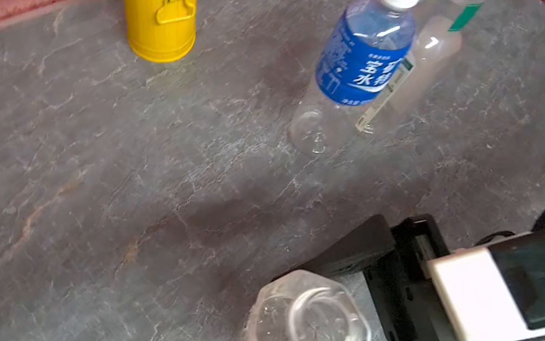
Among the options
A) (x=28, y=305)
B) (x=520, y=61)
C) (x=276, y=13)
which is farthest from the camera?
(x=520, y=61)

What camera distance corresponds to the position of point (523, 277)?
0.526ft

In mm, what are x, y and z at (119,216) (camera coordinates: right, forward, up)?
(-164, 369, -46)

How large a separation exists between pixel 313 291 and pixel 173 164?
0.866 feet

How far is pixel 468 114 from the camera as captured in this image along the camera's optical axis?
544 mm

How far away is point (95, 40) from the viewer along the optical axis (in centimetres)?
46.2

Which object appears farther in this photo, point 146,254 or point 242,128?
point 242,128

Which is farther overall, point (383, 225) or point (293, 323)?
point (383, 225)

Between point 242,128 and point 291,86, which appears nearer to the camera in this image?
point 242,128

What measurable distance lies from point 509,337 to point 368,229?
9.6cm

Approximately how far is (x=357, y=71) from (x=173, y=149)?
20.9 centimetres

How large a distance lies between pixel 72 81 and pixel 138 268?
242 mm

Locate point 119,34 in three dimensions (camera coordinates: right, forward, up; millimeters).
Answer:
(-208, 475, 173)

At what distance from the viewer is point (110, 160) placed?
0.394 m

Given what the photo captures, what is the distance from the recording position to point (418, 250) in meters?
0.251

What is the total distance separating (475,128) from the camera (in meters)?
0.536

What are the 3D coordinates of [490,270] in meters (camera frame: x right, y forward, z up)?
(0.082, 0.164, -0.037)

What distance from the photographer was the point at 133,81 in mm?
447

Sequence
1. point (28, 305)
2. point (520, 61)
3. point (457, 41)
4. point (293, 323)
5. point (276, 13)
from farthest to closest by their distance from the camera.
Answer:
point (520, 61) > point (276, 13) > point (457, 41) > point (28, 305) > point (293, 323)

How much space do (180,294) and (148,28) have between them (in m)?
0.288

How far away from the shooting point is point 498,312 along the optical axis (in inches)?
6.26

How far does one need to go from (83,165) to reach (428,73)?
377mm

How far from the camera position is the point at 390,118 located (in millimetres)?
490
